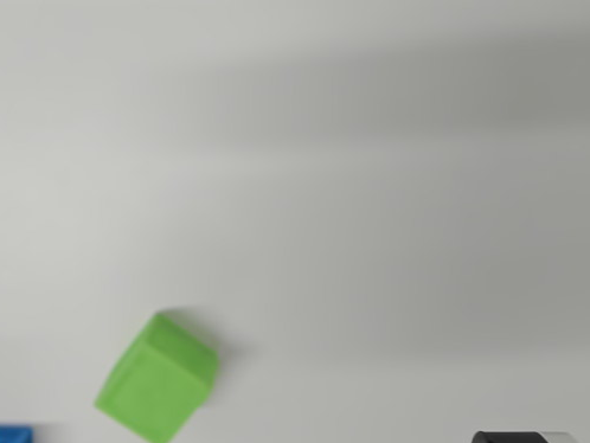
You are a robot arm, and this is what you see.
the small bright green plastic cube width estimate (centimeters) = 5.7
